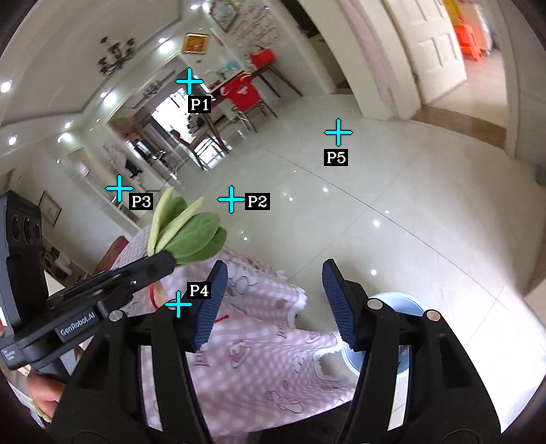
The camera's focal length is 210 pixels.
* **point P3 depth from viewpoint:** 3.22 m.
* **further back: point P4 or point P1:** Point P1.
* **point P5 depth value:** 1.58 m.
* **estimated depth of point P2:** 1.83 m.
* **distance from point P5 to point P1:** 3.97 m.
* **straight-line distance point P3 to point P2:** 2.95 m.
